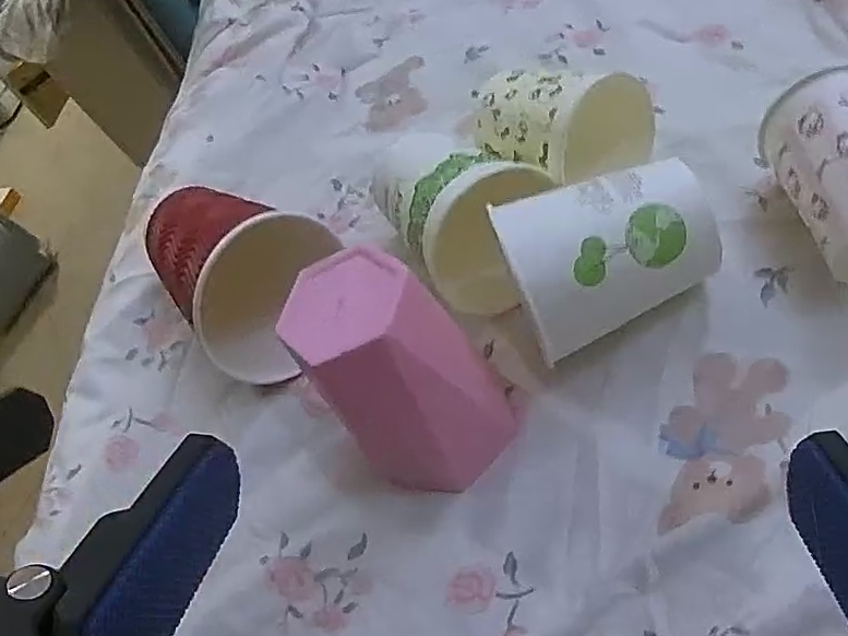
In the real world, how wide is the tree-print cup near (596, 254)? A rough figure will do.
56 mm
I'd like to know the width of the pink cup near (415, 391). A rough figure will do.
54 mm
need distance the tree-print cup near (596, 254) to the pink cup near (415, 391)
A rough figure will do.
82 mm
